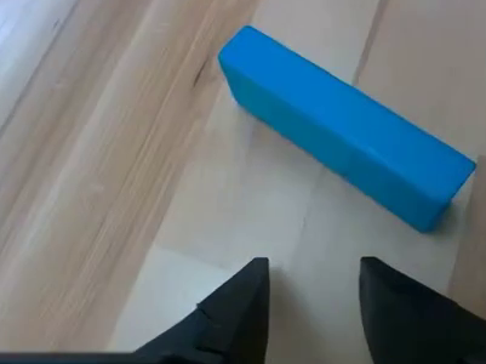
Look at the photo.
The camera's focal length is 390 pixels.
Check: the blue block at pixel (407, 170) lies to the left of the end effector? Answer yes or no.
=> No
